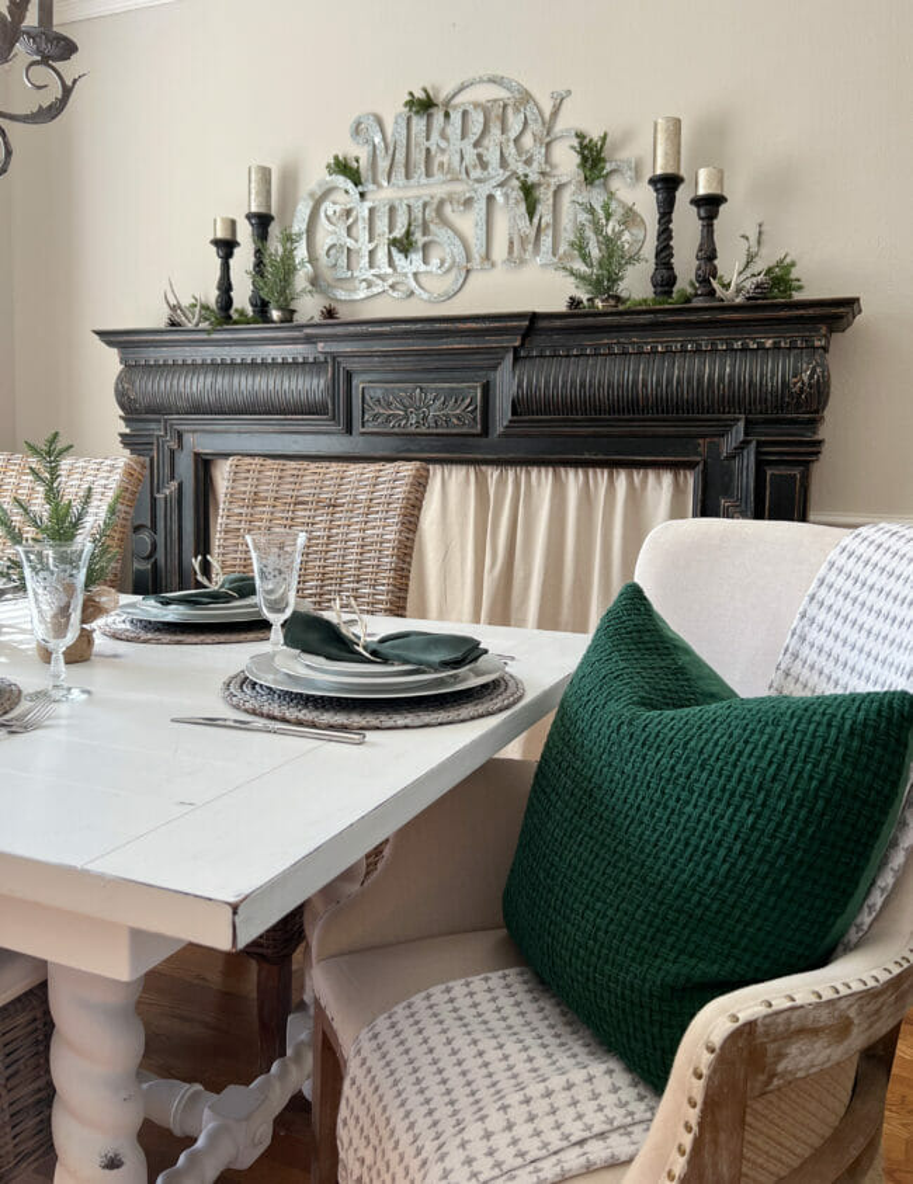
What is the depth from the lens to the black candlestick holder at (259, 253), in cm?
326.8
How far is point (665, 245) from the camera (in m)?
2.70
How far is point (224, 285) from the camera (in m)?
3.31
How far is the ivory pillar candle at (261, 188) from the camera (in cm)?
322.9
